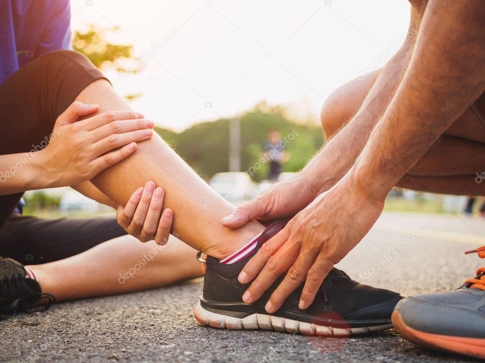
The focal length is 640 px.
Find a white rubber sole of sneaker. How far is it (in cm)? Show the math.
Pixel: (278, 324)
Edge pixels: (195, 315), (391, 327)
Apparent span = sqrt((391 - 195)**2 + (327 - 315)**2) = 196 px
Real span ~ 26.3 cm
Depth = focal length * real span / apparent span = 640 * 26.3 / 196 = 85.9 cm
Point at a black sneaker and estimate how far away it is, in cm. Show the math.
Pixel: (316, 319)
Edge pixels: (202, 294), (391, 311)
Apparent span = sqrt((391 - 202)**2 + (311 - 294)**2) = 190 px
Real span ~ 25.2 cm
Depth = focal length * real span / apparent span = 640 * 25.2 / 190 = 84.9 cm
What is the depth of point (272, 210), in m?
0.942
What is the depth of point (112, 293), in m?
1.136
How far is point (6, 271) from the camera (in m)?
0.949
